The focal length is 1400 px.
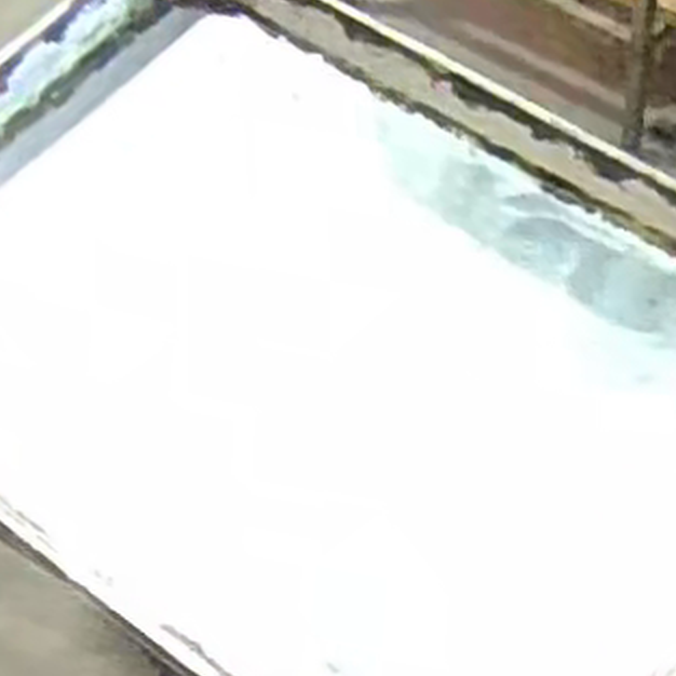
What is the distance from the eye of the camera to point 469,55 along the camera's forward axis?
2.196 metres

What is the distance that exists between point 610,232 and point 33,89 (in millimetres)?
410

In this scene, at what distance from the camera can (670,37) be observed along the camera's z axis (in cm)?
179.5

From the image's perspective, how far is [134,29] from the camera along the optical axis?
1032 mm

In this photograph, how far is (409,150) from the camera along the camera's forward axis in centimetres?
93.9

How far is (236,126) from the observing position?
1.013 meters

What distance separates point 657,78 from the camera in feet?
6.131

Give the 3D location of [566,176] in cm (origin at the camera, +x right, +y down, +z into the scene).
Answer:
(14.6, -10.2, 89.5)

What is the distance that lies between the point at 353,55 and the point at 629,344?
0.938 ft

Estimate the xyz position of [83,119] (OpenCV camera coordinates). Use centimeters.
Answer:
(-17.9, -15.3, 103.9)

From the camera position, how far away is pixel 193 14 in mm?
1030

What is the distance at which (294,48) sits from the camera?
3.297ft

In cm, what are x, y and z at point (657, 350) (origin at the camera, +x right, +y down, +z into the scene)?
(19.3, 0.7, 83.3)

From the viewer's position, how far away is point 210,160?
3.319 ft
